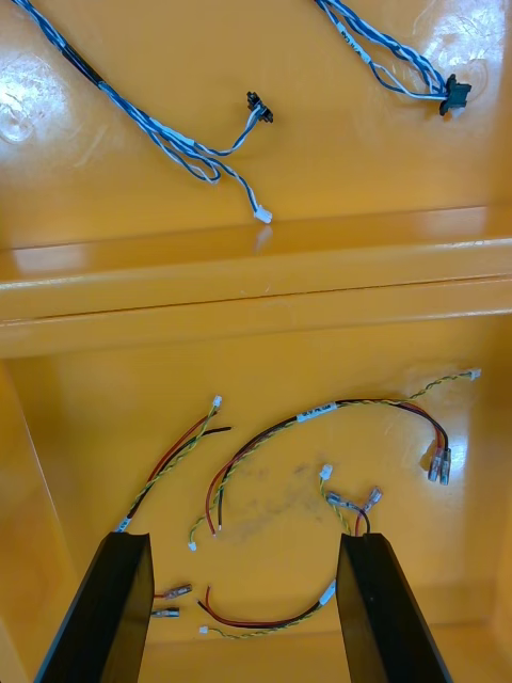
Estimate the distance between the camera and point (x=261, y=642).
Looks like 0.314m.
How far away does the white label sleeve at (x=312, y=412) sit from the point where this was shot?
Roughly 0.243m.
What's the range from the camera to point (x=248, y=465)?
Depth: 0.258m.
How far is point (x=348, y=319) from me, looking through this camera?
Around 0.159m.
In this picture, how far from the camera is point (x=228, y=222)?
Approximately 0.206m.
Point (x=79, y=438) — depth?
Point (x=79, y=438) sits about 0.250m away.
Tell me the distance from the viewpoint to point (x=432, y=155).
The depth is 0.197m.
I'd like the distance from the camera to point (x=341, y=429).
0.250m.
